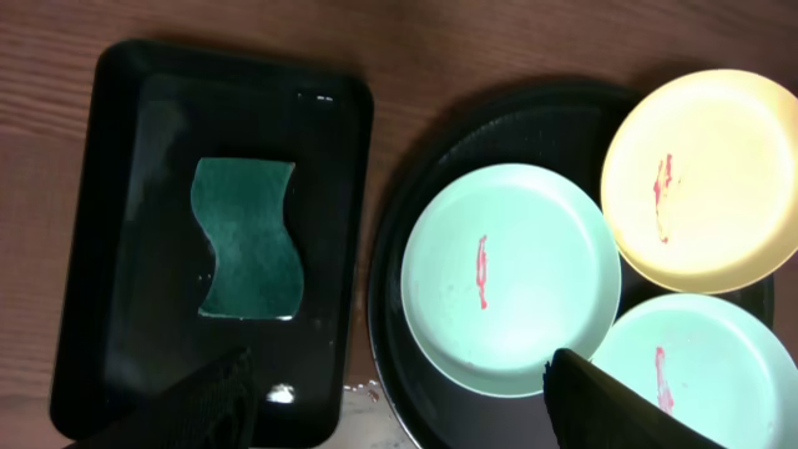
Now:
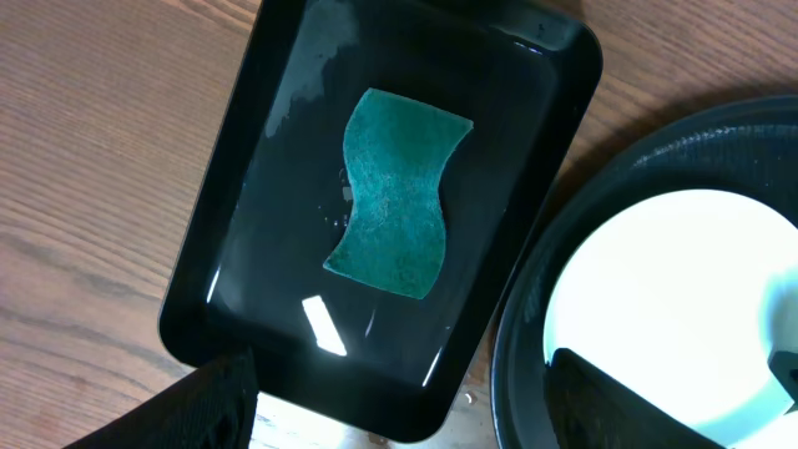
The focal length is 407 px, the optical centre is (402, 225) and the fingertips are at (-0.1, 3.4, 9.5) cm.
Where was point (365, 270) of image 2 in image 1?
[236, 305]
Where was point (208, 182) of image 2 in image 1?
[74, 271]
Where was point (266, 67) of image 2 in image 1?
[111, 164]
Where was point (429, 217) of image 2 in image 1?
[280, 248]
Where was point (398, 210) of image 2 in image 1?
[250, 248]
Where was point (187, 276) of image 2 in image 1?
[73, 360]
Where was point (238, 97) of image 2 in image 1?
[88, 194]
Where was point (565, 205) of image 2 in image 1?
[389, 209]
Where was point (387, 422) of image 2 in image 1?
[279, 439]
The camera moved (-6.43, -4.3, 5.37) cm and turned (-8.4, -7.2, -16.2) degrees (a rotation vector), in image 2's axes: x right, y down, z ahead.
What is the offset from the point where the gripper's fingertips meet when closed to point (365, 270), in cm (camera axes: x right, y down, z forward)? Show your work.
In image 1: (236, 305)
Lens distortion: small
Without the rotation = (236, 305) rotated by (8.4, 7.2, 16.2) degrees = (287, 203)
Shift in x = 287 - 365 = -78 px
Pixels from centre = 287 - 402 = -115 px
Depth = (focal length * move right - pixels from centre * move ahead) / shift = (407 * (-6.43) - (-115) * 5.37) / (-78) = (-2617.01 - (-617.55)) / (-78) = -1999.46 / (-78) = 25.6 cm
Right of the camera = (x - centre x) * depth / focal length = (365 - 402) * 25.6 / 407 = -2.3 cm
Down from the camera = (y - centre y) * depth / focal length = (270 - 225) * 25.6 / 407 = 2.8 cm
From the fingertips = (right, down, depth) - fingertips = (-2.3, 2.8, 25.6) - (-0.1, 3.4, 9.5) = (-2.2, -0.6, 16.1) cm
Between the fingers? no
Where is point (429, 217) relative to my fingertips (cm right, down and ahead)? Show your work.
In image 1: (280, 248)
Lens distortion: small
Without the rotation = (280, 248) rotated by (8.4, 7.2, 16.2) degrees = (339, 162)
Shift in x = 339 - 429 = -90 px
Pixels from centre = 339 - 402 = -63 px
Depth = (focal length * move right - pixels from centre * move ahead) / shift = (407 * (-6.43) - (-63) * 5.37) / (-90) = (-2617.01 - (-338.31)) / (-90) = -2278.7 / (-90) = 25.3 cm
Right of the camera = (x - centre x) * depth / focal length = (429 - 402) * 25.3 / 407 = 1.7 cm
Down from the camera = (y - centre y) * depth / focal length = (217 - 225) * 25.3 / 407 = -0.5 cm
From the fingertips = (right, down, depth) - fingertips = (1.7, -0.5, 25.3) - (-0.1, 3.4, 9.5) = (1.8, -3.9, 15.8) cm
Between the fingers? no
